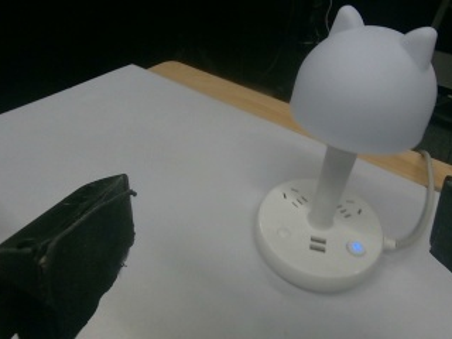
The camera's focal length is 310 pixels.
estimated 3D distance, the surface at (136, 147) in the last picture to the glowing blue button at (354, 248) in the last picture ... 287 millimeters.
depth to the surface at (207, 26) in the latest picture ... 1268 millimeters.
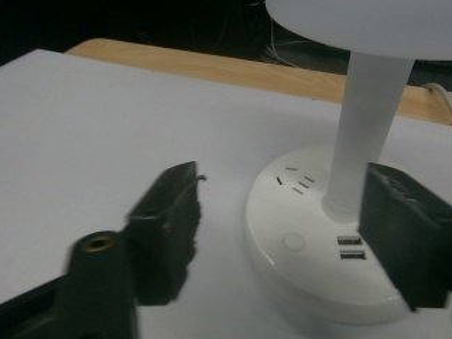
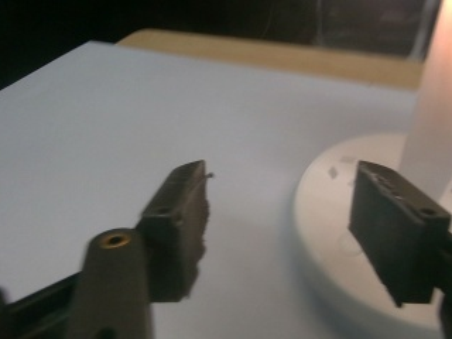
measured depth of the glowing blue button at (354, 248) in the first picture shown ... 251 millimeters.
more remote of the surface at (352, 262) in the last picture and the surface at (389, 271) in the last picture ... The surface at (352, 262) in the last picture.
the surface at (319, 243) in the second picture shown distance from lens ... 162 millimeters.
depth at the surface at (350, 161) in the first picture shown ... 221 millimeters.
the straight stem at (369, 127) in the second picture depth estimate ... 127 millimeters.
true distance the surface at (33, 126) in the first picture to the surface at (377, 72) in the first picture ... 439 millimeters.
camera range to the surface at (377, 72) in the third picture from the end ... 158 millimeters.
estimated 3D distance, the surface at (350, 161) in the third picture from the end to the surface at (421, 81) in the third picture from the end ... 76 millimeters.
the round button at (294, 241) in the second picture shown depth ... 165 millimeters.
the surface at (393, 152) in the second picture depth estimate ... 247 millimeters.
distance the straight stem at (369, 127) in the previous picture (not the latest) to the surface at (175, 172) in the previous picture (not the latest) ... 85 millimeters.
